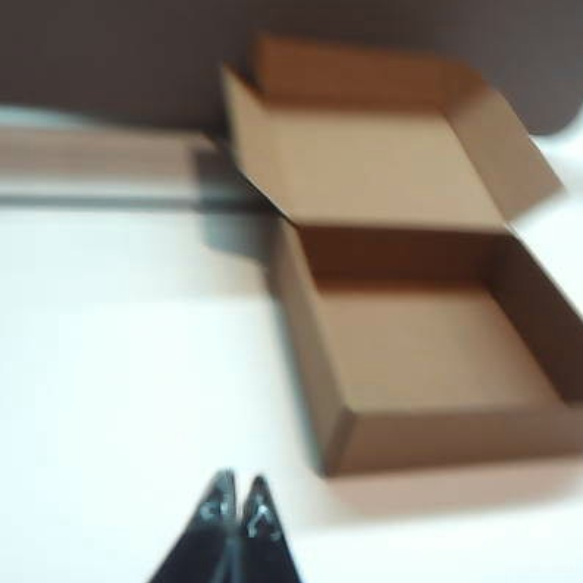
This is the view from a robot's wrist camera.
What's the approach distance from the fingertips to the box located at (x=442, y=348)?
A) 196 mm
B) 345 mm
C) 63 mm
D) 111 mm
B)
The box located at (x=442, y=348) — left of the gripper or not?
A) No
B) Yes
A)
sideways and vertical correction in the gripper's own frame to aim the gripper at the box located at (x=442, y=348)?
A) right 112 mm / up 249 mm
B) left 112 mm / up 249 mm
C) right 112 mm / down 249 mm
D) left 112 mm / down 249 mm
C)
